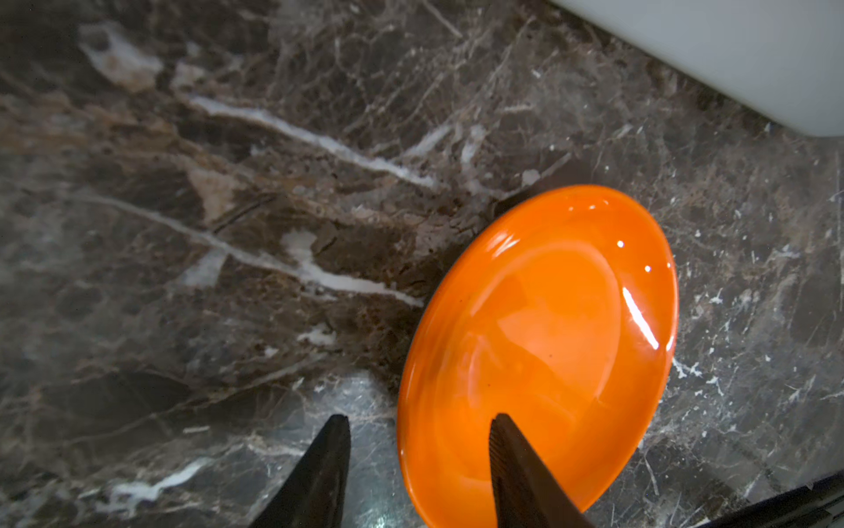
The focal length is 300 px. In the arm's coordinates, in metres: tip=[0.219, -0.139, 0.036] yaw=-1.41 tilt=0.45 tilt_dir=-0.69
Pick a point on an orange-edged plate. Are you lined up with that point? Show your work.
Orange-edged plate: pixel (543, 339)
Going straight down, the gripper lands at: (409, 422)
Offset right in the image: about 0.071 m
Offset up in the image: about 0.010 m
Image right, in the arm's axes = (cos(yaw), sin(yaw)) = (cos(-1.41), sin(-1.41)) = (0.160, -0.987)
Image up, in the arm's axes = (-sin(yaw), cos(yaw)) = (0.987, 0.160)
Move = offset right * image right + offset up * image up = 0.071 * (0.160, -0.987) + 0.010 * (0.987, 0.160) = (0.021, -0.068) m
Target = tip + move = (0.219, -0.139) + (0.021, -0.068) = (0.240, -0.207) m
Distance to move = sqrt(0.021^2 + (-0.068)^2) = 0.071 m
Lined up (within 0.02 m)? 0.071 >= 0.02, so no
